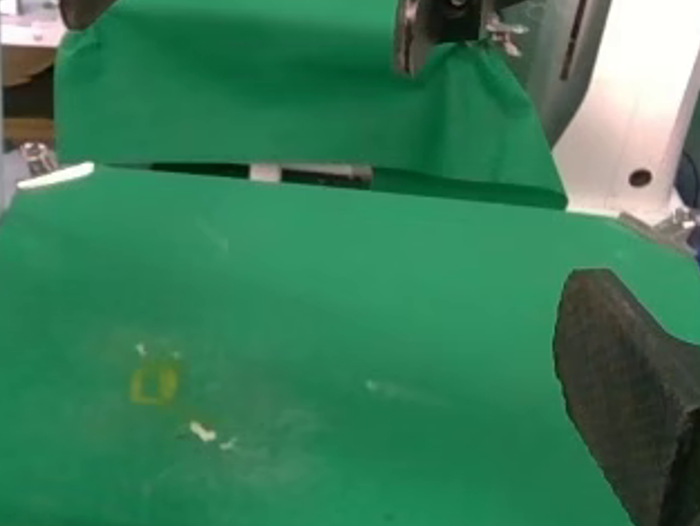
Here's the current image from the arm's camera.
proximity winner point (229,126) vs point (560,63) = point (229,126)
camera depth of point (59,231) = 0.79 metres
range to point (408,81) = 1.37 metres
depth reading for point (618,92) = 1.94 metres
closest between point (593,124) and point (405,168) = point (405,168)
